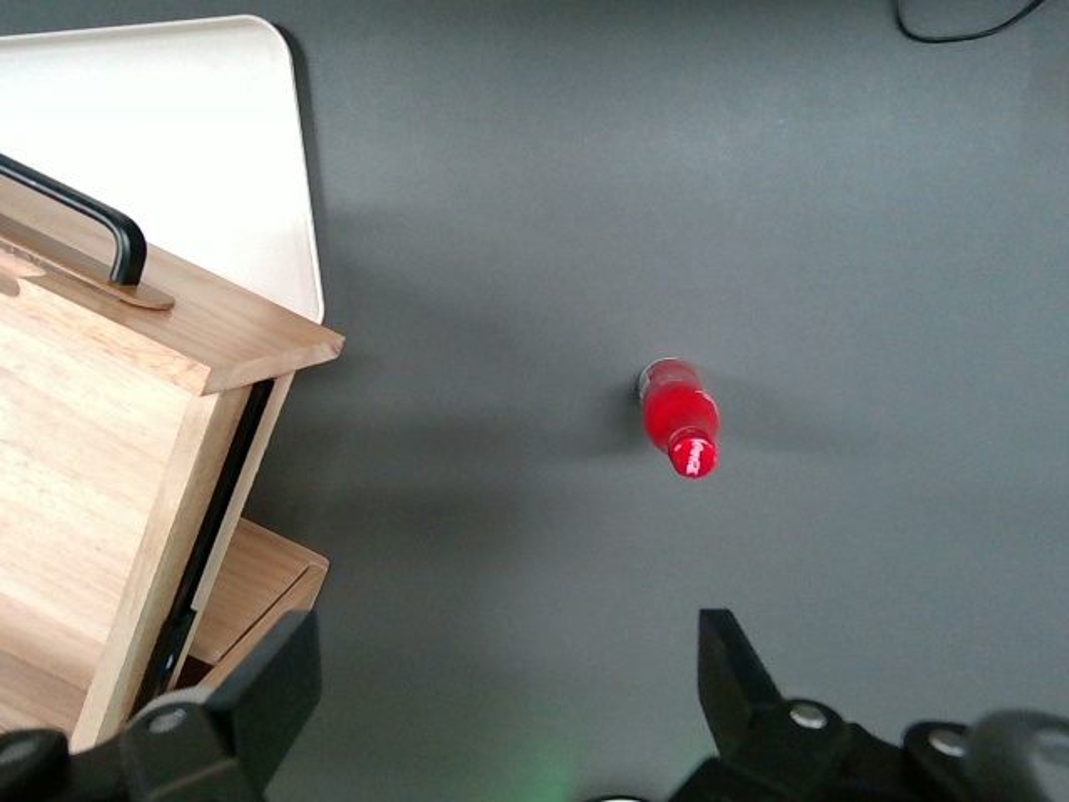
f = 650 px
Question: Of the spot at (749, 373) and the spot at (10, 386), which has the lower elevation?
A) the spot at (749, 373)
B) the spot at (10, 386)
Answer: A

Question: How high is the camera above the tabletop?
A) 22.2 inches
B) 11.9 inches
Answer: A

